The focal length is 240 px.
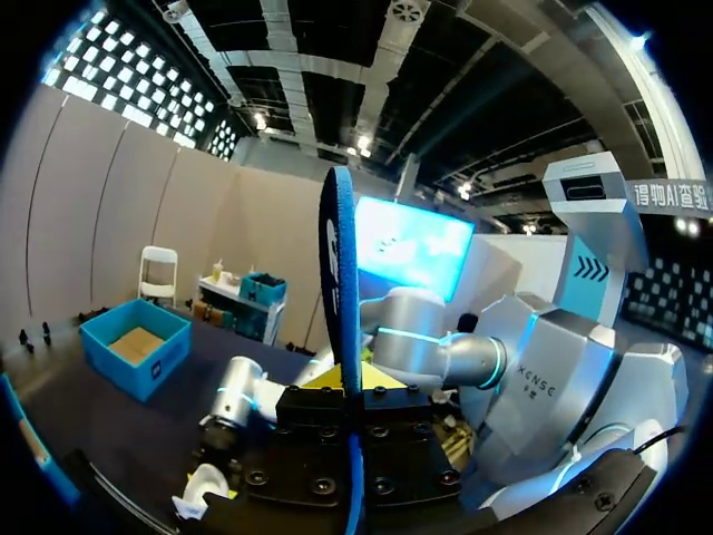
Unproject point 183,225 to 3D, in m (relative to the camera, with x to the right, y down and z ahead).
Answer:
(-1.914, -0.529, 2.087)

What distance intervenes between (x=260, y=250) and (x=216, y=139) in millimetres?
6606

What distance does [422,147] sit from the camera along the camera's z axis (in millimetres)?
5779

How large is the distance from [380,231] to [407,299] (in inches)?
64.44

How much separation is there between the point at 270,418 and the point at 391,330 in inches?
14.58

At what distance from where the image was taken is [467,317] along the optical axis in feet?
6.306

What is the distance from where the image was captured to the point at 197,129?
16.522 feet

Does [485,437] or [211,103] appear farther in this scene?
[211,103]

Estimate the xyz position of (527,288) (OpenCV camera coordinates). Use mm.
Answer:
(2141, 186, 2347)

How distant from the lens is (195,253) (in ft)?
7.584

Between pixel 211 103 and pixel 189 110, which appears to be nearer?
pixel 189 110

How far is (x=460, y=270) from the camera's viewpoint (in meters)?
1.669

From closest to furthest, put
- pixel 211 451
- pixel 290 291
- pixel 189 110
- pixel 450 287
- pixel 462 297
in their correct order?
pixel 211 451
pixel 450 287
pixel 462 297
pixel 290 291
pixel 189 110

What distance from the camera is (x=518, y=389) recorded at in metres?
0.296

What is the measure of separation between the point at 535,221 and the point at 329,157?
305.00 inches

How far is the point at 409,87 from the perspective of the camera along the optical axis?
4034mm

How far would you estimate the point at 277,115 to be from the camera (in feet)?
20.592

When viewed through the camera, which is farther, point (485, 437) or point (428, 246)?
point (428, 246)

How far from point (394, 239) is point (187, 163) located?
234.0 cm

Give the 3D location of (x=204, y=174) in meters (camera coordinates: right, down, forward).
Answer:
(-1.707, -1.121, 2.111)

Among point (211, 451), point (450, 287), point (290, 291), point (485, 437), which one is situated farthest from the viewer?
point (290, 291)

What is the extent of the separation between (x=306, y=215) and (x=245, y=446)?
87.12 inches

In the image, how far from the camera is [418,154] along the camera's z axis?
6.202 meters
